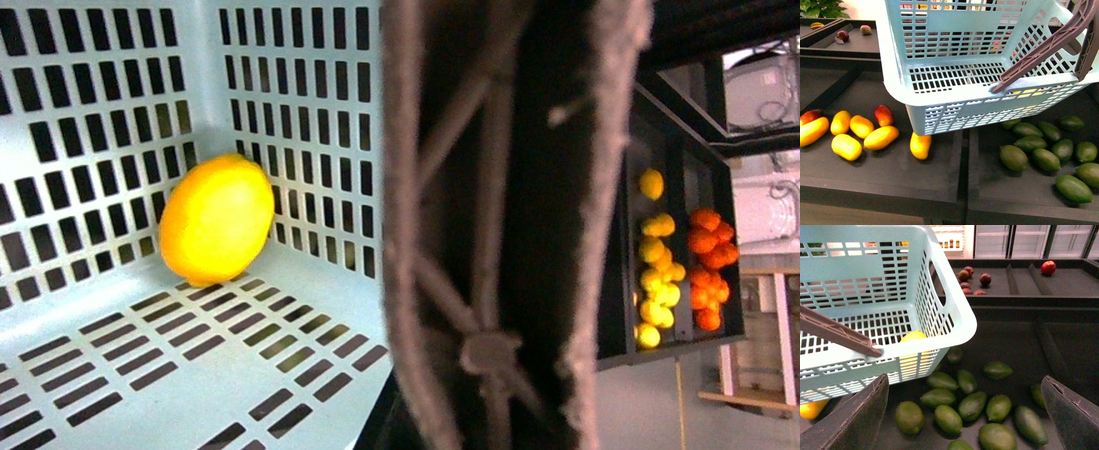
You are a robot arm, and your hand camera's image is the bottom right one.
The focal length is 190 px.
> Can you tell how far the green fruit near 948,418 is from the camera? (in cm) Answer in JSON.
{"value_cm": 40.1}
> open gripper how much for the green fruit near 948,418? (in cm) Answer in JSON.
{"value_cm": 4.9}
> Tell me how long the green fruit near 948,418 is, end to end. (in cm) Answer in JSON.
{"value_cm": 7.3}
